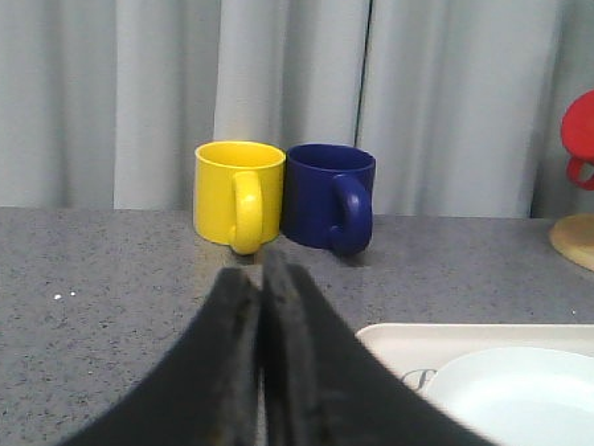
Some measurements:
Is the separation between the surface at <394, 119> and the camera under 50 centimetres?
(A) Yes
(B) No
B
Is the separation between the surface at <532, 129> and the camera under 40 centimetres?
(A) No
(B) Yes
A
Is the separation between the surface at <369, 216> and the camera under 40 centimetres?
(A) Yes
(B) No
B
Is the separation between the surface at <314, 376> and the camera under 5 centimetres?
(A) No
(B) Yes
A
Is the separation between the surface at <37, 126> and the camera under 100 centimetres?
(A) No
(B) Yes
B
